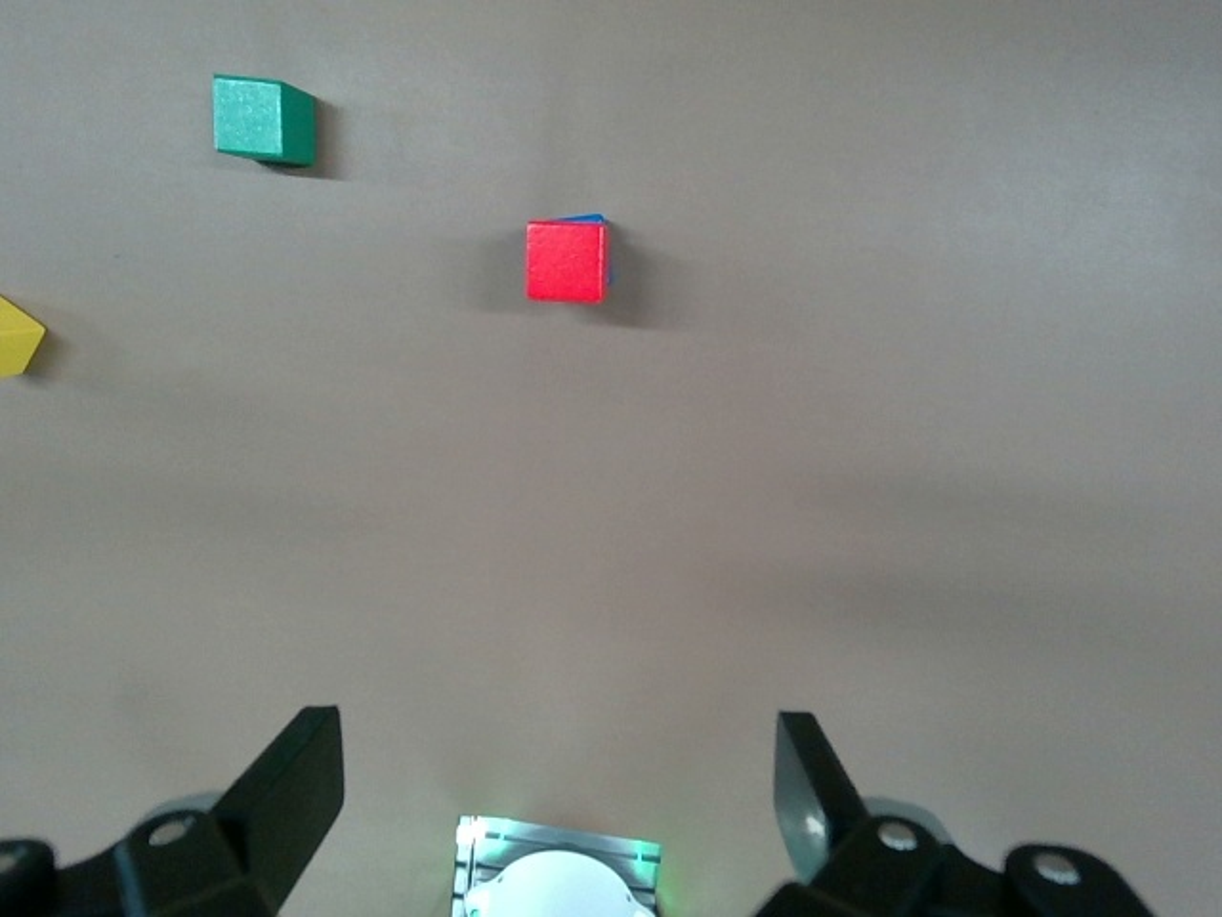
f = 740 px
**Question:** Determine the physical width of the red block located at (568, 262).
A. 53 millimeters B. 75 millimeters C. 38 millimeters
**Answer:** A. 53 millimeters

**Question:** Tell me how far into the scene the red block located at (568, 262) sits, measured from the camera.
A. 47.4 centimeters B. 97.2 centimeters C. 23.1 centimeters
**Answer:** A. 47.4 centimeters

